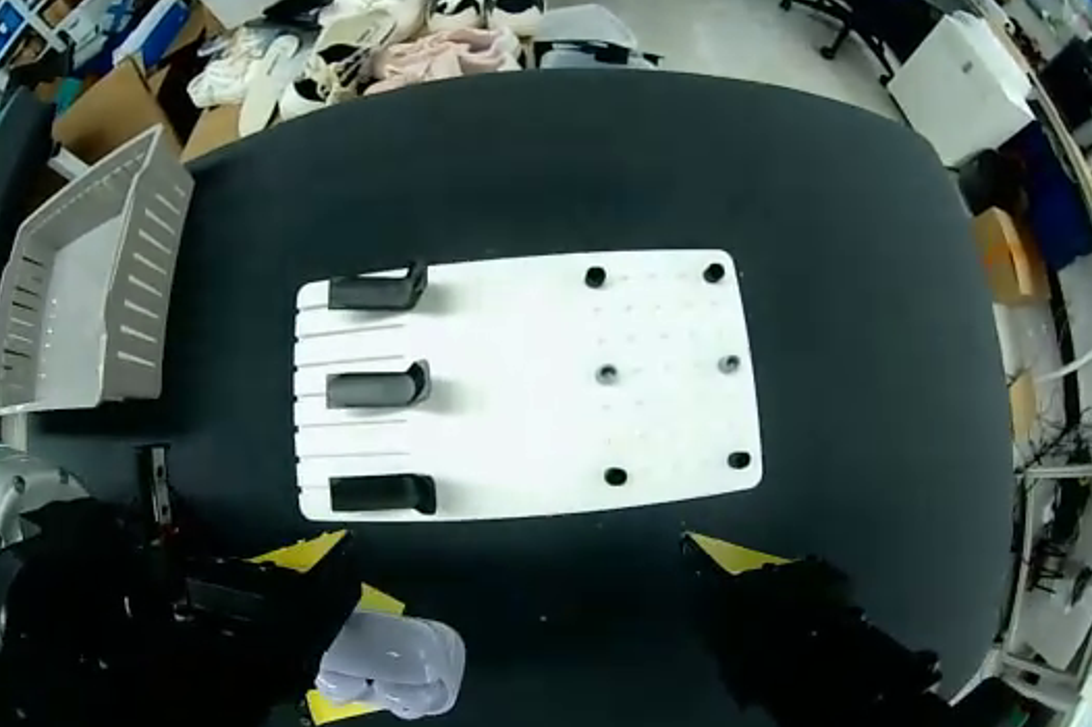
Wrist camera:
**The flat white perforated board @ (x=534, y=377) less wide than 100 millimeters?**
no

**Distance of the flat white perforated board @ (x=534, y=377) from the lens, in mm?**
260 millimeters.

